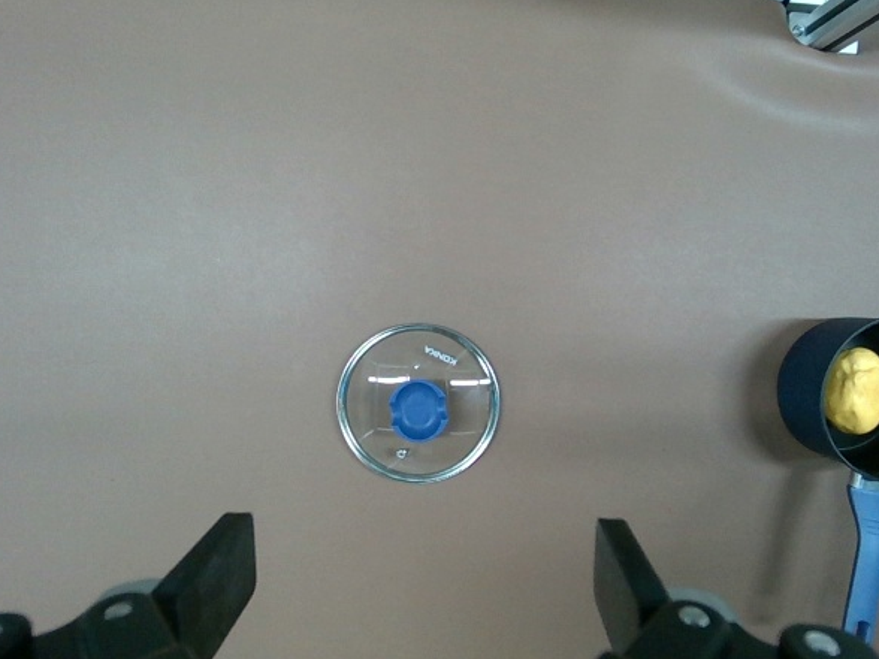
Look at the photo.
remaining stroke from fingertips to the lid ... 0.40 m
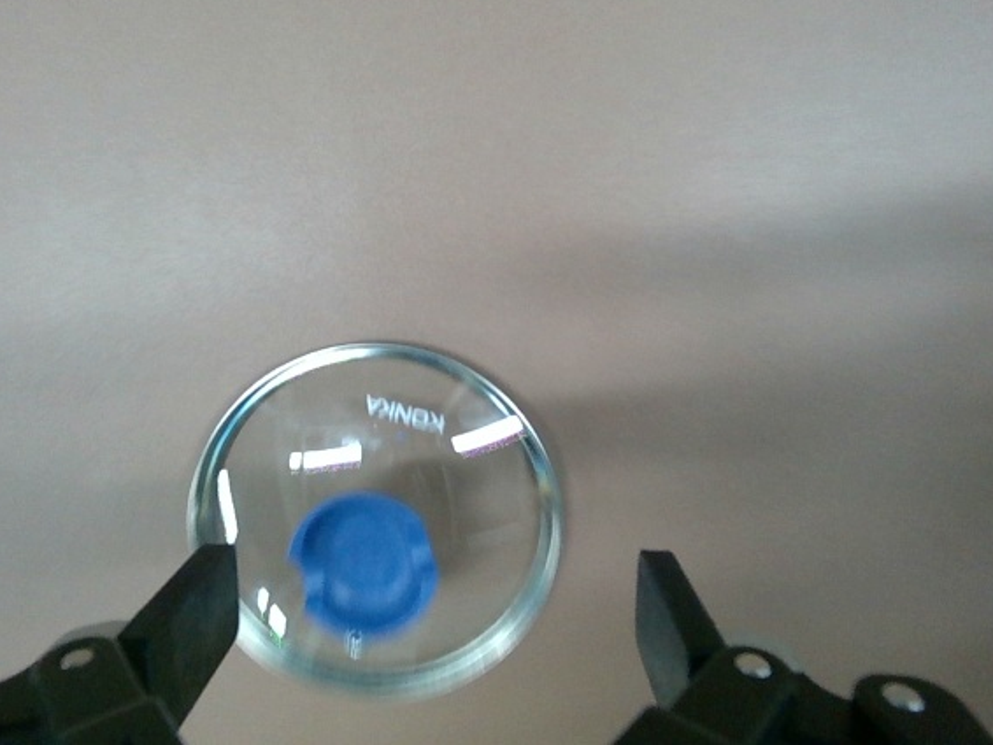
remaining stroke from fingertips to the lid at 376,481 ... 0.16 m
